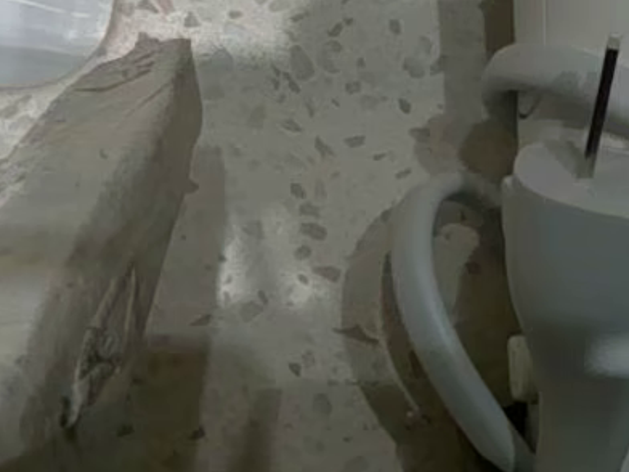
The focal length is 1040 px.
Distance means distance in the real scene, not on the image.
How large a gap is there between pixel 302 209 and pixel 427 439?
4.2 centimetres

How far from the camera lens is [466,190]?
15.1cm

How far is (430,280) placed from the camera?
0.14 m

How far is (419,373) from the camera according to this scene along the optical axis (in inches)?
6.65

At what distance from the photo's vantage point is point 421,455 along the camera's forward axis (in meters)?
0.17

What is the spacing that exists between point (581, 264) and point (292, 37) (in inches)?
2.80

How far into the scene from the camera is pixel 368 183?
167mm

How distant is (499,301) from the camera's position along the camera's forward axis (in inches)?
6.62

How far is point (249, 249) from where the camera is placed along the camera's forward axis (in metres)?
0.17

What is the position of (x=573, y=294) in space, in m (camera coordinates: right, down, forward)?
(0.029, 0.007, 0.114)

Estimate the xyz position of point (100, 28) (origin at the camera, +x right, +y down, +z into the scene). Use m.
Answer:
(-0.032, -0.032, 0.164)

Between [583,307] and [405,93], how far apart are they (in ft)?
0.20

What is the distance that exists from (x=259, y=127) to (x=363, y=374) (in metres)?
0.04

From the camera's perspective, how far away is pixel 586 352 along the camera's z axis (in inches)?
4.58

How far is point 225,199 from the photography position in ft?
0.55

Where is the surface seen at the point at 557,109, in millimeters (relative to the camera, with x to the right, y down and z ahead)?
(31, -16, 128)
